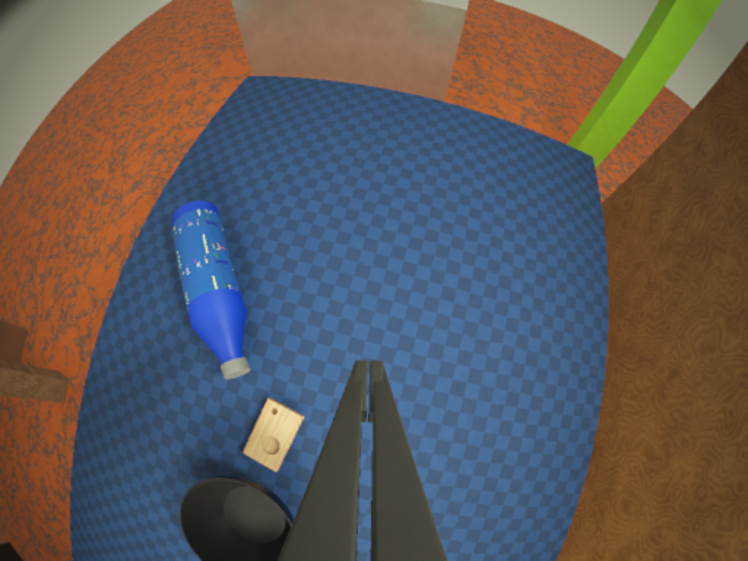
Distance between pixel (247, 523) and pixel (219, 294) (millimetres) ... 265mm
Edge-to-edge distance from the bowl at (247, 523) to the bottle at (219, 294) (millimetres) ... 102mm
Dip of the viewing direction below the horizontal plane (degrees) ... 71°
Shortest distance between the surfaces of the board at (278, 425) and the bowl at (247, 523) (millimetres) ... 22mm
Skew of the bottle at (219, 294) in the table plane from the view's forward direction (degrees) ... 30°
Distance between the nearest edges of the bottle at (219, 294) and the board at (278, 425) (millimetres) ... 35mm
